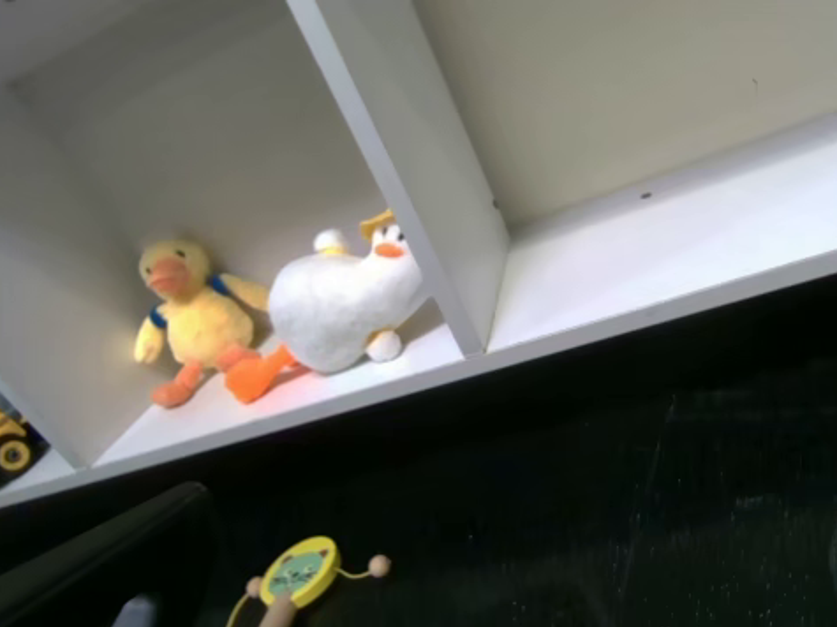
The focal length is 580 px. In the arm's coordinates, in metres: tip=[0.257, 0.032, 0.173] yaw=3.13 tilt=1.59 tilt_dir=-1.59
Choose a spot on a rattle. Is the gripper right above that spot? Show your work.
Rattle: at (298, 573)
Spot straight below the gripper: below the image
Error right in the image ≈ -0.195 m
Error up in the image ≈ 0.164 m
Image right, in the arm's axes = (cos(yaw), sin(yaw)) = (cos(3.13), sin(3.13)) = (-1.000, 0.012)
Image up, in the arm's axes = (-sin(yaw), cos(yaw)) = (-0.012, -1.000)
Move = error right × image right + error up × image up = -0.195 × (-1.000, 0.012) + 0.164 × (-0.012, -1.000) = (0.193, -0.166) m
New position = tip + move = (0.257, 0.032) + (0.193, -0.166) = (0.450, -0.134) m
Length of the move = √(0.193² + (-0.166)²) = 0.255 m
Lined up (within 0.02 m)? 0.255 ≥ 0.02, so no
